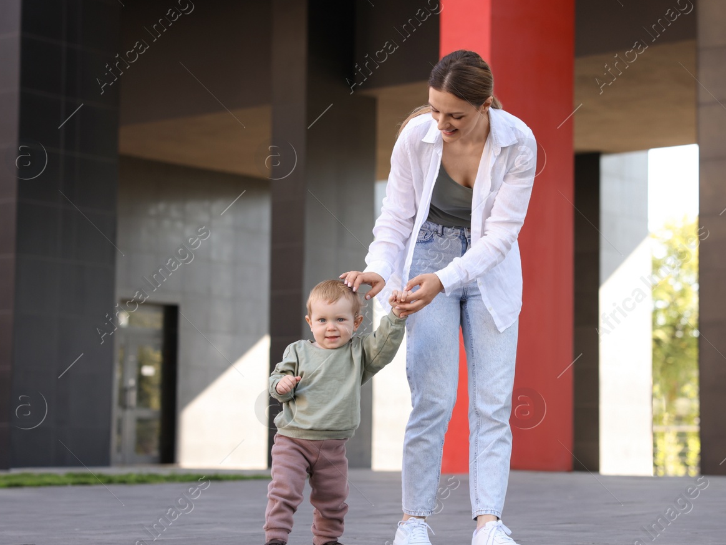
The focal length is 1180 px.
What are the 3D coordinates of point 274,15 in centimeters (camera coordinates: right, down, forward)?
(-114, -330, 1522)

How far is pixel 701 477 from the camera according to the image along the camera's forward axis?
36.3 ft

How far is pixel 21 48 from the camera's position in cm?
1229

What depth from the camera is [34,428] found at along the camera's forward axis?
12.2m

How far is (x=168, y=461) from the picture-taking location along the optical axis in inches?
828

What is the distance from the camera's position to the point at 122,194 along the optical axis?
68.1 feet

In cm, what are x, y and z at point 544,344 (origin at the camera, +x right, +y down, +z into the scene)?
(172, 68, 1111)

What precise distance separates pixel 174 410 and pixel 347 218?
7239mm

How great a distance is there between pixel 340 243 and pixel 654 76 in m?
4.72

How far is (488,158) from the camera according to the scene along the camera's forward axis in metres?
4.00

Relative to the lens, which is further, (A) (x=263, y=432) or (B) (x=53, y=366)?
(A) (x=263, y=432)

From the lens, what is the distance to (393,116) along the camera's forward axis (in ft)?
56.8

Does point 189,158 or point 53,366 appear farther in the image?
point 189,158

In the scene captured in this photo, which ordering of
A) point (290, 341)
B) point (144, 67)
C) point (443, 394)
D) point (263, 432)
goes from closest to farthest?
point (443, 394) < point (290, 341) < point (144, 67) < point (263, 432)

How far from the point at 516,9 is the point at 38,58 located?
5.02 m

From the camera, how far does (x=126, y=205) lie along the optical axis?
20779 millimetres

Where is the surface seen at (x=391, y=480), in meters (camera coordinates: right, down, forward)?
(0.25, 1.85, 10.50)

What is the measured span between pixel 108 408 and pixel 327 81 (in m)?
5.13

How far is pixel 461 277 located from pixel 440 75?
2.17ft

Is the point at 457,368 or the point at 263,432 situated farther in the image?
the point at 263,432

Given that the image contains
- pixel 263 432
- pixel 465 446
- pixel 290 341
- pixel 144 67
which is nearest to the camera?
pixel 465 446

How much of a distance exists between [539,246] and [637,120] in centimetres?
758

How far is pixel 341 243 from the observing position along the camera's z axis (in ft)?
49.8
